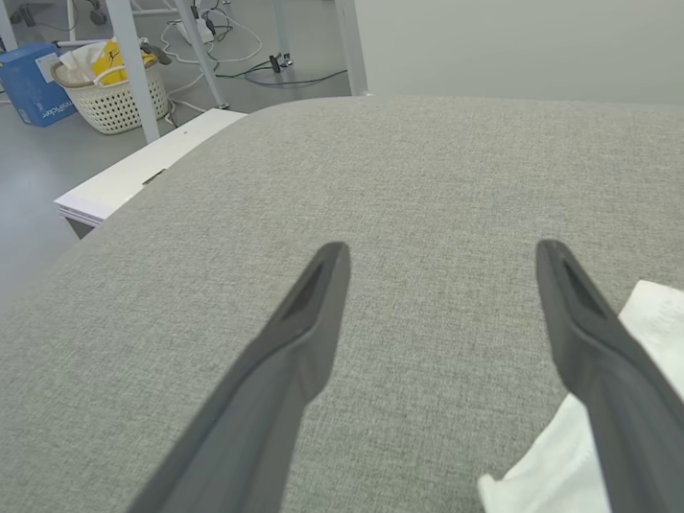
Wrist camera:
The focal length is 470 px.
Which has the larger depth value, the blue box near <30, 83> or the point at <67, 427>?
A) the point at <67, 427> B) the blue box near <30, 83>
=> B
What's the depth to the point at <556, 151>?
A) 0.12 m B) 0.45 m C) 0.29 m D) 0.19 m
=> C
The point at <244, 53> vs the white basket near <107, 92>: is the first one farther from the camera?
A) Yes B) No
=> A
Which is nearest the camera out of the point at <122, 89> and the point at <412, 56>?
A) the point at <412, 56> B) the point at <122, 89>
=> A
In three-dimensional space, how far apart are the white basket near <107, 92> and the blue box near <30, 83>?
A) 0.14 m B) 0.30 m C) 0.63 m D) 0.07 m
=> B
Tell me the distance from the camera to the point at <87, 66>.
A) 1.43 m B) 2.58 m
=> A
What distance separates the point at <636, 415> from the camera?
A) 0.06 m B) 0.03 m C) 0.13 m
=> A
